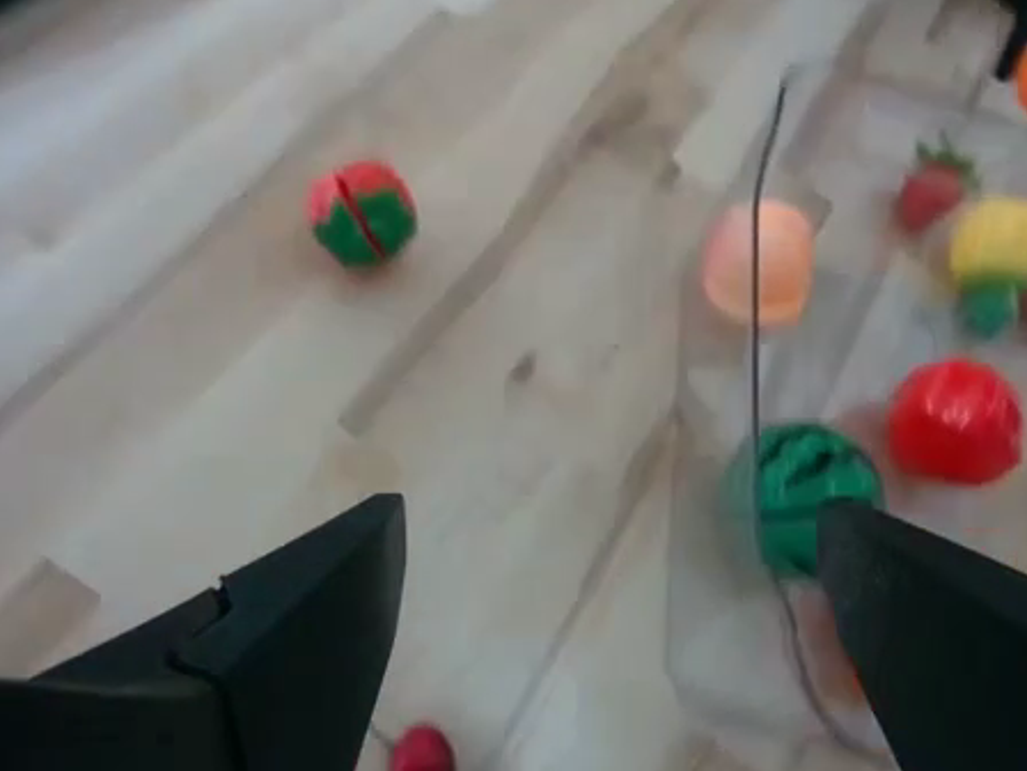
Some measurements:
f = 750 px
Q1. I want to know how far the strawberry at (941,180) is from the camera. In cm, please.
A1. ~41 centimetres

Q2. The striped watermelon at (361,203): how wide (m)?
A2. ~0.04 metres

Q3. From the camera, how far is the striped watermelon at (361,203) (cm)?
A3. ~29 centimetres

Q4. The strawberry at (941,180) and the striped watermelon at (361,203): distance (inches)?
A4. ~12 inches

